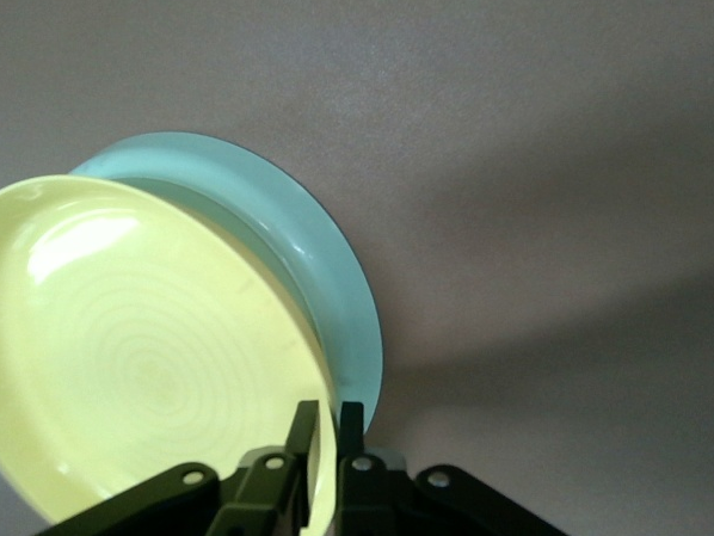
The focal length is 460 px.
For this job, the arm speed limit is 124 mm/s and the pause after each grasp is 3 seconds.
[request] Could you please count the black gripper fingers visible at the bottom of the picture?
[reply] There are two black gripper fingers.
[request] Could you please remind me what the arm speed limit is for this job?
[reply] The arm speed limit is 124 mm/s.
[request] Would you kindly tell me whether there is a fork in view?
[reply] No, there is no fork in view.
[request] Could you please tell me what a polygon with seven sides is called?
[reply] A heptagon
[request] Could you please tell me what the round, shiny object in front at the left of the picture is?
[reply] A pale yellow-green plate
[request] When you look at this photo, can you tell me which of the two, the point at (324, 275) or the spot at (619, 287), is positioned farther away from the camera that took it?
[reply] the point at (324, 275)
